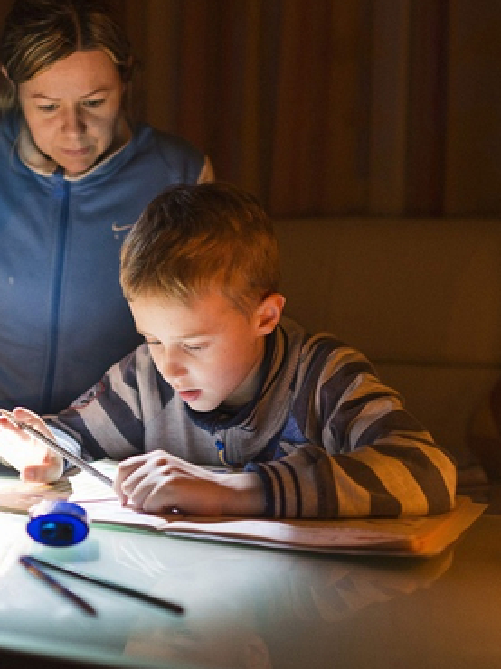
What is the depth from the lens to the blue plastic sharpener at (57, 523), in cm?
98.2
